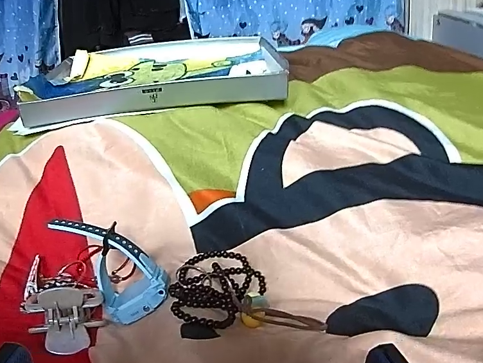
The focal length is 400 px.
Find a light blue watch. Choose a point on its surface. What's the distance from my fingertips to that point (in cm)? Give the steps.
Where the fingertips would meet: pixel (202, 343), depth ≈ 12.9 cm
Light blue watch: pixel (125, 307), depth ≈ 30.7 cm
Forward = object depth − fingertip depth = 30.7 − 12.9 = 17.8 cm
Right of the fingertips ≈ -6.0 cm
Down from the fingertips ≈ 2.2 cm
Total distance = √(forward² + right² + down²) = √(17.8² + (-6.0)² + 2.2²) = 18.9 cm
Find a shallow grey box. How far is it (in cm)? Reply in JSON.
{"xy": [268, 86], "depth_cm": 44.5}
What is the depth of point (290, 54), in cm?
60.2
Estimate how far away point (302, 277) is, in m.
0.326
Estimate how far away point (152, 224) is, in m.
0.389
